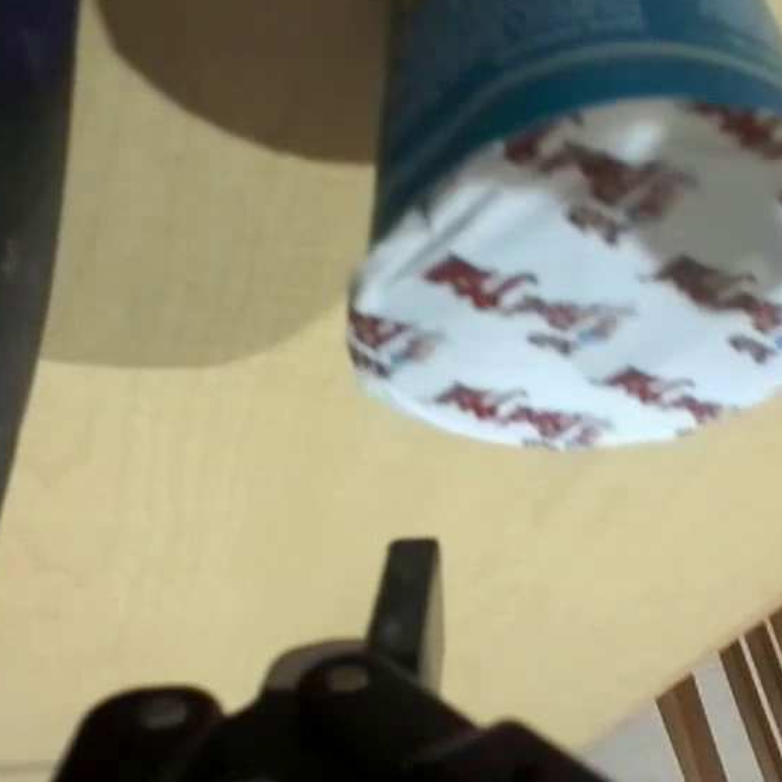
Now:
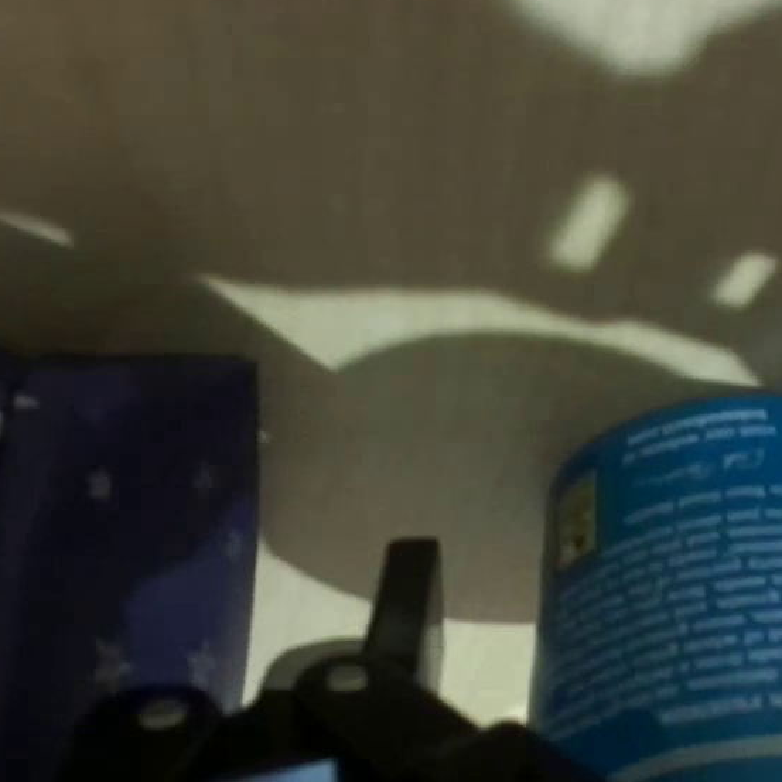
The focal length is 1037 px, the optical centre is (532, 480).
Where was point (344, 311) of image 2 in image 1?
out of view
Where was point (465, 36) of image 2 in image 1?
out of view
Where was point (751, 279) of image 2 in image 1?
out of view
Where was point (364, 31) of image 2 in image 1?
out of view
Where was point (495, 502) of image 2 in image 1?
[311, 8]
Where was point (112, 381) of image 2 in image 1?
out of view
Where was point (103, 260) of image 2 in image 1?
out of view
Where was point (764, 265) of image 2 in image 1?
out of view
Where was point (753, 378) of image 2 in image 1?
out of view
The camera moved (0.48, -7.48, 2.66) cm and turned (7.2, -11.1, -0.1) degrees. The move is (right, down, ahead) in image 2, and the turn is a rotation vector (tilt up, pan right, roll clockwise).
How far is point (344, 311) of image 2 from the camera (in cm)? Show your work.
Match in image 1: out of view, so can't triangulate
Estimated depth ≈ 16.1 cm
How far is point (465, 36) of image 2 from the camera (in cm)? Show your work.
Match in image 1: out of view, so can't triangulate
Estimated depth ≈ 12.3 cm
